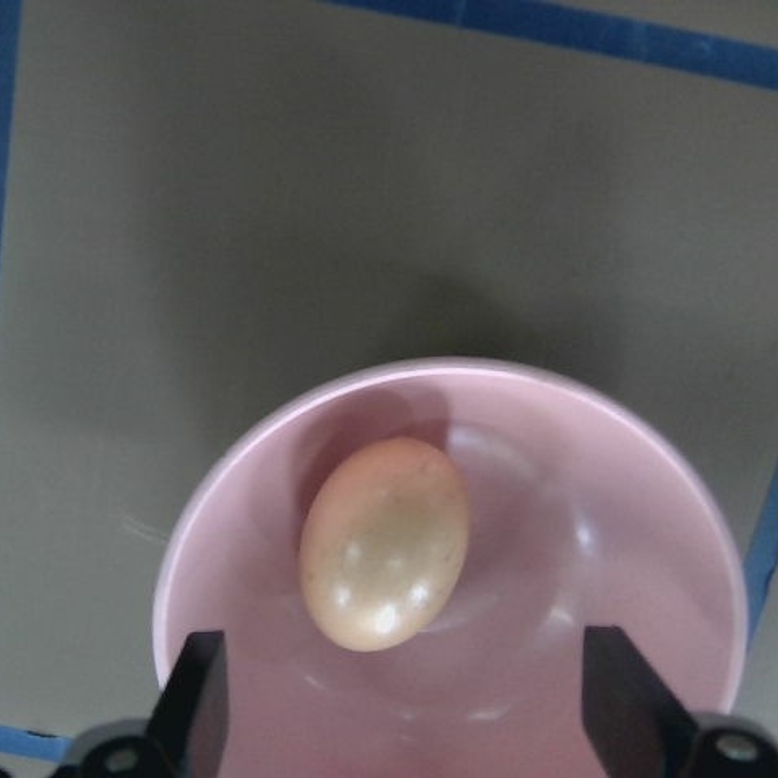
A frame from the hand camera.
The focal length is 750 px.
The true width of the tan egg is 4.3 centimeters.
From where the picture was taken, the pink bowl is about 18.9 centimeters away.
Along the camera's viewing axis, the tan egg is 18.9 centimeters out.
